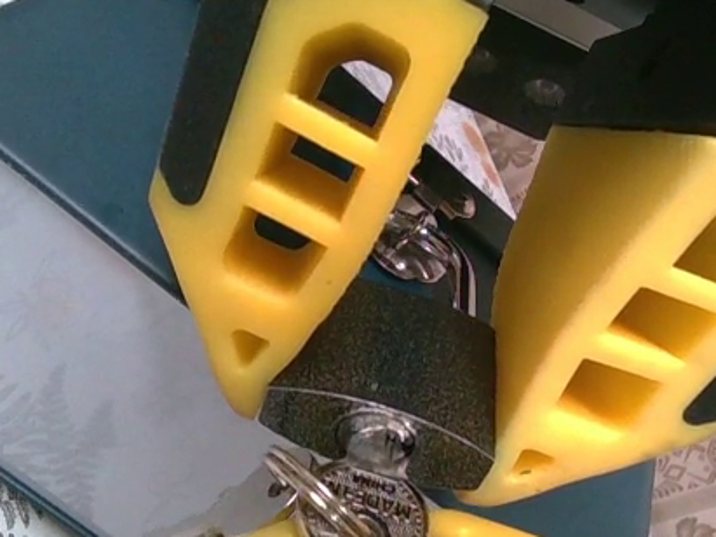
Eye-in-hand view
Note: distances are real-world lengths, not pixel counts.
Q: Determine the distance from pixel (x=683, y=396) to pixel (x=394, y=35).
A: About 55 mm, straight-line.
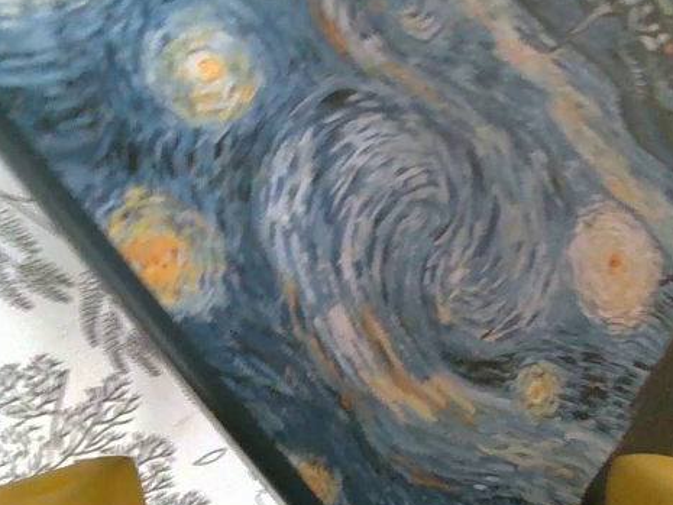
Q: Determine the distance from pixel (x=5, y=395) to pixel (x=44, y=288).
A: About 25 mm, straight-line.
